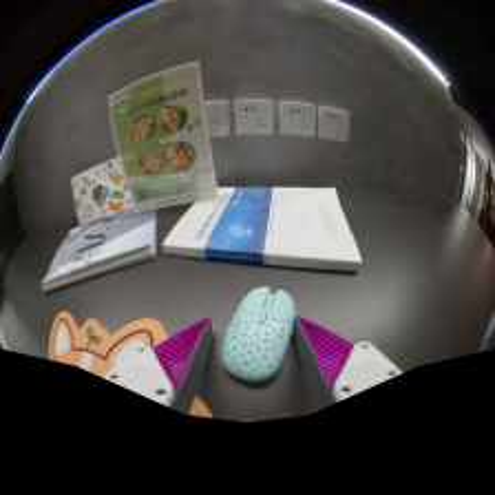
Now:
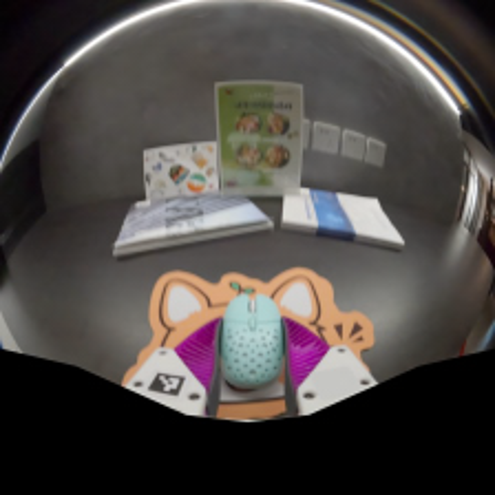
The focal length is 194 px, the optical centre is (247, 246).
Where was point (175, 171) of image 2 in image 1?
[97, 192]
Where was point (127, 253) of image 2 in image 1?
[49, 288]
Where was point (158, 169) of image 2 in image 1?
[83, 193]
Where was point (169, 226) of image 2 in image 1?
[75, 260]
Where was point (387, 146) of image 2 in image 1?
[352, 115]
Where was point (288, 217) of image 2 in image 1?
[172, 239]
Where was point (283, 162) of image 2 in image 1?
[189, 161]
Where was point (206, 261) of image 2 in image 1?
[85, 300]
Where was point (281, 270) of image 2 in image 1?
[134, 318]
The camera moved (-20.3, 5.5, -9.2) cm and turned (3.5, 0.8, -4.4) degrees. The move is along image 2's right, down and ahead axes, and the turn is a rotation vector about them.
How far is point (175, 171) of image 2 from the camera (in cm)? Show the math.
Match in image 1: (97, 192)
Lens distortion: too large to triangulate
Depth ≈ 48.1 cm
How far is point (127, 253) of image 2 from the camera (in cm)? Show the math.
Match in image 1: (49, 288)
Lens distortion: too large to triangulate
Depth ≈ 28.9 cm
